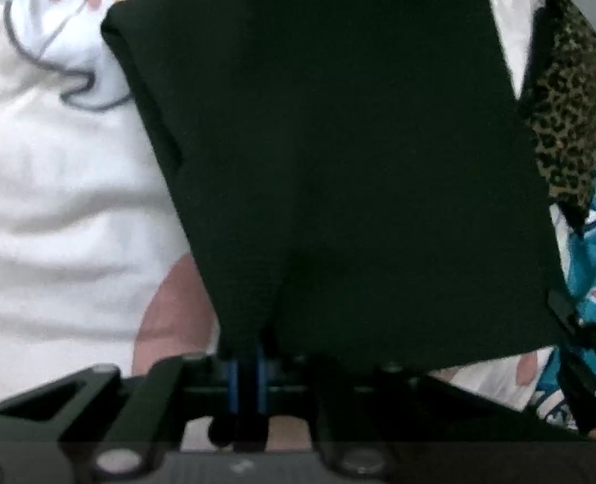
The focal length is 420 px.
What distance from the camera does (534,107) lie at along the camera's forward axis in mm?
379

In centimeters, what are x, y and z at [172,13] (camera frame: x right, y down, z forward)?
(-5.9, -11.3, 17.1)

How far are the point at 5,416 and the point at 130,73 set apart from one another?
15.8 cm

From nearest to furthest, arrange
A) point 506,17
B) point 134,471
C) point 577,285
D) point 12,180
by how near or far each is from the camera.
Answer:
1. point 134,471
2. point 12,180
3. point 506,17
4. point 577,285

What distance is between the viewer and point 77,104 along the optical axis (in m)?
0.162

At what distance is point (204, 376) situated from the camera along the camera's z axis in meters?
0.095

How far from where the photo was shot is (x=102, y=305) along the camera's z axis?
7.07 inches

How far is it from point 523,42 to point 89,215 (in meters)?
0.477

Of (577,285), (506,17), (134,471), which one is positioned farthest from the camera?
(577,285)

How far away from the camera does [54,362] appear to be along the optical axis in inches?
6.56

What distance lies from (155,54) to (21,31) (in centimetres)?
6.9

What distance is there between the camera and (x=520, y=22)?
0.383 meters

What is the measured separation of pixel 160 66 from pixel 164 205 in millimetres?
69

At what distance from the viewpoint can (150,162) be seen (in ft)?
0.608

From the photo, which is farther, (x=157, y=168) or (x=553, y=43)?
(x=553, y=43)

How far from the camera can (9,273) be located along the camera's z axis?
0.151 m

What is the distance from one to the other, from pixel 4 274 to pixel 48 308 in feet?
0.088

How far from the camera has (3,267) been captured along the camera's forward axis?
0.149 meters

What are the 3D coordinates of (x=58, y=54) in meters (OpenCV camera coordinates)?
(-0.110, -0.089, 0.153)

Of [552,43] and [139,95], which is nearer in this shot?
[139,95]

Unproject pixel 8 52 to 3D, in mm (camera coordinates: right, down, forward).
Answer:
(-132, -89, 139)

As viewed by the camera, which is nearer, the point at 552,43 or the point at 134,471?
the point at 134,471

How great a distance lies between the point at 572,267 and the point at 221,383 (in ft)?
1.929
